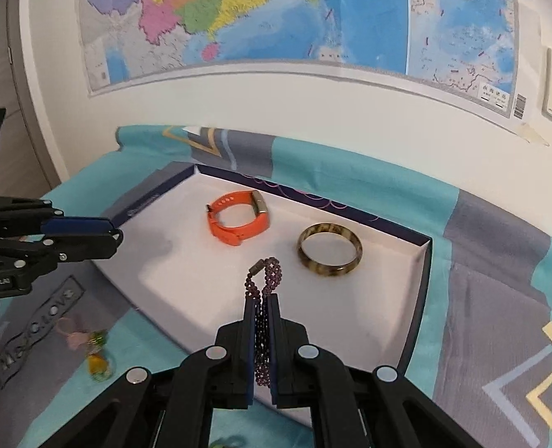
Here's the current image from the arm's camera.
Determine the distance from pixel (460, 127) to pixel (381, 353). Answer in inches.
About 10.0 inches.
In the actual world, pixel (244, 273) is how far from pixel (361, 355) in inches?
About 4.7 inches.
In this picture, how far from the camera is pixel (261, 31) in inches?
Maybe 10.4 inches.
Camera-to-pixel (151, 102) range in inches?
Depth: 17.2 inches.
